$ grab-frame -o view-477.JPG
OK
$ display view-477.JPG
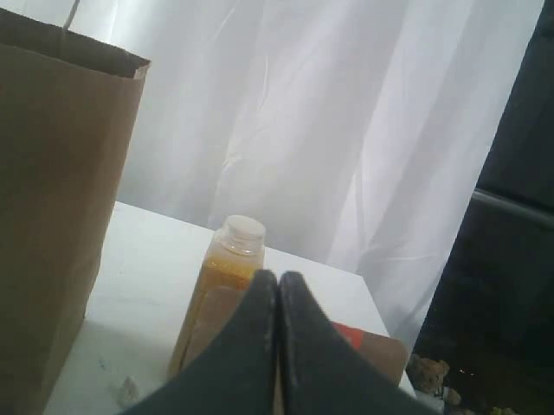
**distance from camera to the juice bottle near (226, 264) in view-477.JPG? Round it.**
Approx. 0.37m

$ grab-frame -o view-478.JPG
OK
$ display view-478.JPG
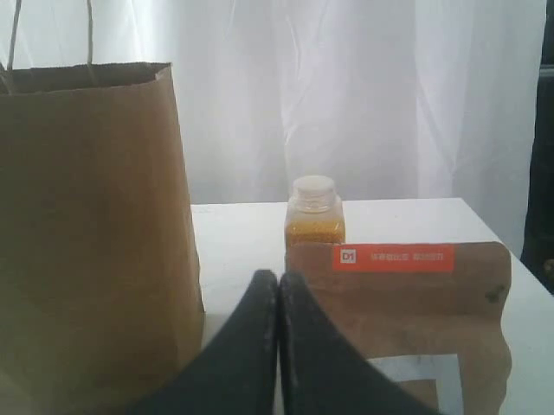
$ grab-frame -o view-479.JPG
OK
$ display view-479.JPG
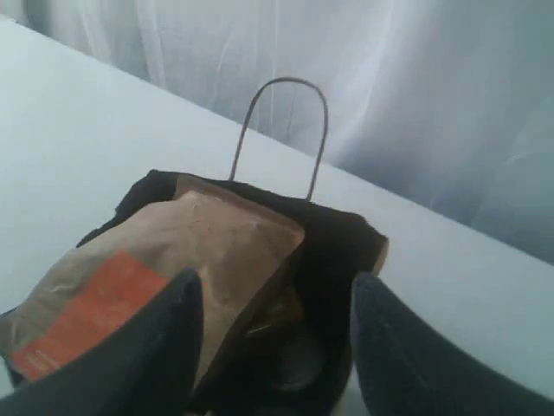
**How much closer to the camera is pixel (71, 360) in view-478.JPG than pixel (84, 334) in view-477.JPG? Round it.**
0.13m

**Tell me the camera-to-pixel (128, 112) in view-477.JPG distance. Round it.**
Approx. 0.24m

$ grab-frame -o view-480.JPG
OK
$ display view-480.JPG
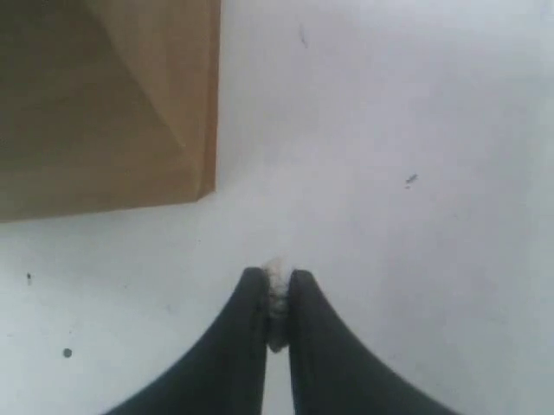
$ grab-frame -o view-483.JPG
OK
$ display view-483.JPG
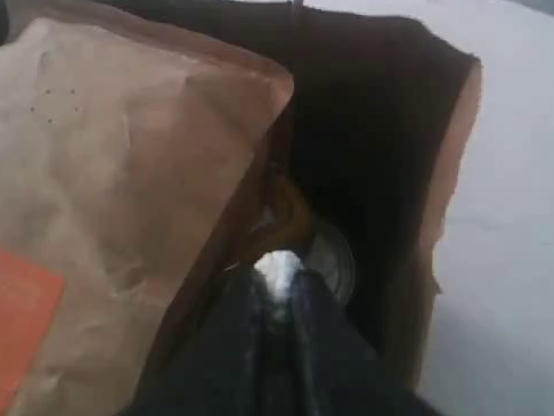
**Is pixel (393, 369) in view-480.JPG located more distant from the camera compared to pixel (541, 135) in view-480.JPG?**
No

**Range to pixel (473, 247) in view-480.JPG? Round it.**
Approx. 0.25m

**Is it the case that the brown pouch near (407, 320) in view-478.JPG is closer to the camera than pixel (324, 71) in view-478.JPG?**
Yes

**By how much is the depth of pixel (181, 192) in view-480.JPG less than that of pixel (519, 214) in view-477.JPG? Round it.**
1.26m

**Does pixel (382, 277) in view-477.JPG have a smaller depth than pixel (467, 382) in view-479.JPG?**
No

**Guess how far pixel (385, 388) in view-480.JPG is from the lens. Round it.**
Approx. 0.07m

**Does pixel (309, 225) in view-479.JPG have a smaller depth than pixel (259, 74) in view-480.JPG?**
No

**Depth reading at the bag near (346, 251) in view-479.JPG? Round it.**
Approx. 0.35m

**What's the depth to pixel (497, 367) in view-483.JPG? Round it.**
Approx. 0.42m

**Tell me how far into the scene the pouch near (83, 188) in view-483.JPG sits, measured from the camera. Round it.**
Approx. 0.16m

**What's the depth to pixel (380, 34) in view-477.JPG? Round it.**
Approx. 0.73m

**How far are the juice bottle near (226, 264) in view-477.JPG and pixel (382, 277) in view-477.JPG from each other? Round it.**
Approx. 0.55m

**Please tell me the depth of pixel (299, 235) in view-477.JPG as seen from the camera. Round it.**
Approx. 0.83m

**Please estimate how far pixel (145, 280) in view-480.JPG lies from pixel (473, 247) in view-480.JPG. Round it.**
Approx. 0.18m

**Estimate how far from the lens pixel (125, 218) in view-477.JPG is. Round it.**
Approx. 0.69m

